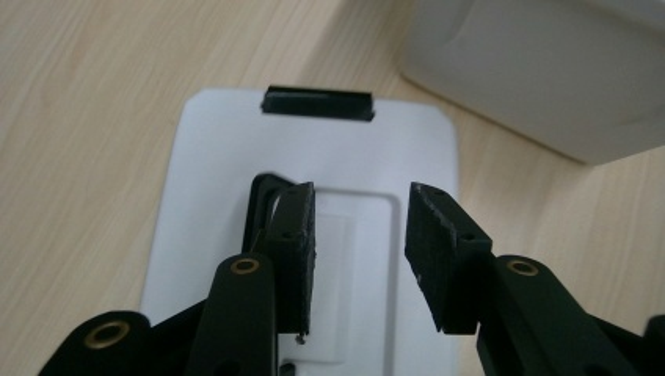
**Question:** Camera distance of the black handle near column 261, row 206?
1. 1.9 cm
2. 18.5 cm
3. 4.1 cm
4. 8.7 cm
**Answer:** 2. 18.5 cm

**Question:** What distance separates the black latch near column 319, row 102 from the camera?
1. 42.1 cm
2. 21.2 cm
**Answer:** 2. 21.2 cm

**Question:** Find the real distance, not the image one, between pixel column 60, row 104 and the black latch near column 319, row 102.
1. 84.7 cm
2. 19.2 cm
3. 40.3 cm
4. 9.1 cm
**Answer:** 2. 19.2 cm

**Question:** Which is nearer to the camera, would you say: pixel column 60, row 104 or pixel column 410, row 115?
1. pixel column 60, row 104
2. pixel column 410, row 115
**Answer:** 2. pixel column 410, row 115

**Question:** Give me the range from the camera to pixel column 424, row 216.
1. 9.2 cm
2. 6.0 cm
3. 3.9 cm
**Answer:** 1. 9.2 cm

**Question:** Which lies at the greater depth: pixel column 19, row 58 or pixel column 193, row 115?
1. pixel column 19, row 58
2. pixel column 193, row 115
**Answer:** 1. pixel column 19, row 58

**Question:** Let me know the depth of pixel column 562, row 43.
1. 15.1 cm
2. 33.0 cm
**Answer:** 1. 15.1 cm

